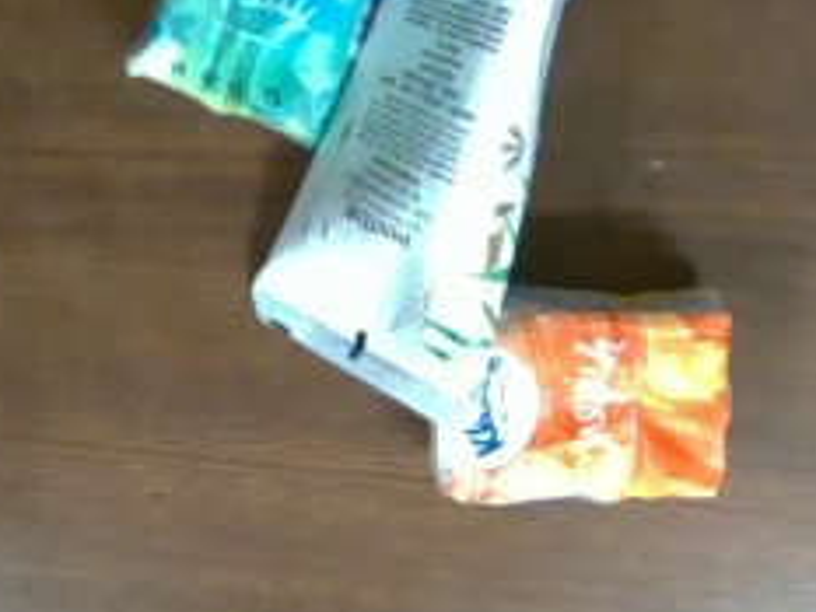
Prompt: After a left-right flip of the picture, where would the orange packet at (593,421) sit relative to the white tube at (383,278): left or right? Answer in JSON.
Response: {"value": "left"}

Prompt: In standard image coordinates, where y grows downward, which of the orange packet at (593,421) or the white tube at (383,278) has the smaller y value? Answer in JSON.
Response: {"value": "the white tube"}

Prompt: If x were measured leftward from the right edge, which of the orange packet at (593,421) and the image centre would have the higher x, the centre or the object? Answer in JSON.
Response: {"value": "the centre"}

